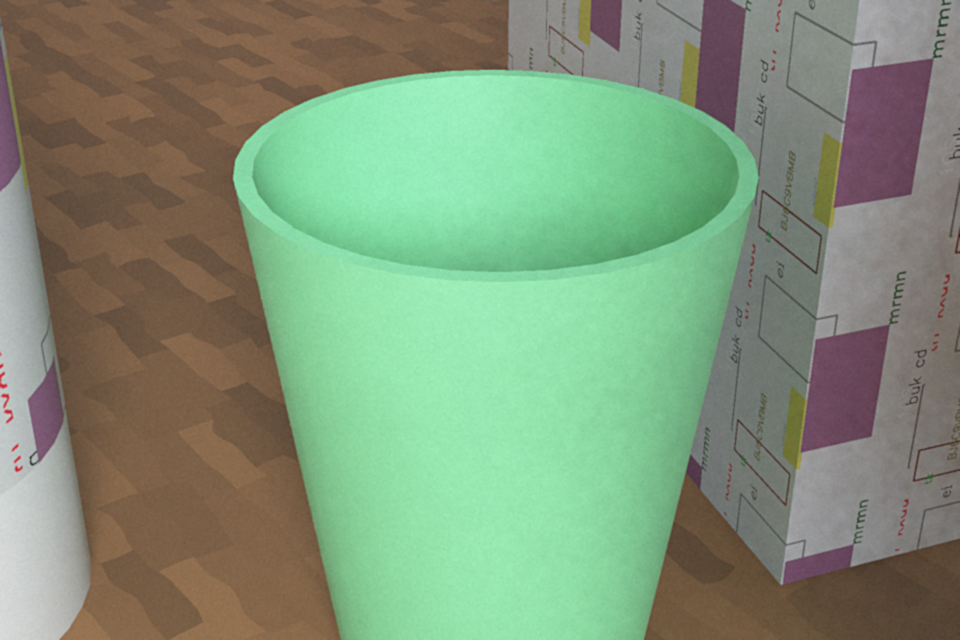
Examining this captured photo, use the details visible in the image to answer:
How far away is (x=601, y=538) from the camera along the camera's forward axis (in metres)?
0.238

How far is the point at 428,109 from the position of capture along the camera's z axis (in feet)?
0.896

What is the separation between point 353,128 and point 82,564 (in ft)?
0.347

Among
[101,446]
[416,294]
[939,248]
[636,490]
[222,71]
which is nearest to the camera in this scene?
[416,294]

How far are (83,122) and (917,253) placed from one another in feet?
1.117

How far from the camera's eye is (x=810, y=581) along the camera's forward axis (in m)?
0.300

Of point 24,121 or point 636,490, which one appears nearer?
point 636,490

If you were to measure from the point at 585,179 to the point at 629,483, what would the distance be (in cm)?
6.8

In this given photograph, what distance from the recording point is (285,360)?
0.769ft

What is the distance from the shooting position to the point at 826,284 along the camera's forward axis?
0.264m

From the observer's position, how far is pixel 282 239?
0.702ft

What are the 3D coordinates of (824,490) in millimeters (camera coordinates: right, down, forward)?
(69, 34, 289)

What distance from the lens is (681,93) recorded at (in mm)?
302

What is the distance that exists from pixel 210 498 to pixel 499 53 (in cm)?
30.6

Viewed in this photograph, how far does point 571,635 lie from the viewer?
0.819 ft

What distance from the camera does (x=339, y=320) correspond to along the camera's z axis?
21.4cm

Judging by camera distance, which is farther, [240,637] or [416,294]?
[240,637]

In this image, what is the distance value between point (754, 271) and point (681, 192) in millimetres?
34

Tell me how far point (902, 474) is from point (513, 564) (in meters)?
0.101

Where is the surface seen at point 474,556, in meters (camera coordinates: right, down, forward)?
(-0.001, 0.038, 0.234)

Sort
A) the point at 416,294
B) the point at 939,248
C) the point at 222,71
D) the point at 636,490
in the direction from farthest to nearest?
the point at 222,71 → the point at 939,248 → the point at 636,490 → the point at 416,294

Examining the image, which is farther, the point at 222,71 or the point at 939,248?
the point at 222,71

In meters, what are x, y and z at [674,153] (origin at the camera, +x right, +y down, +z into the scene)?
(0.035, -0.030, 0.260)
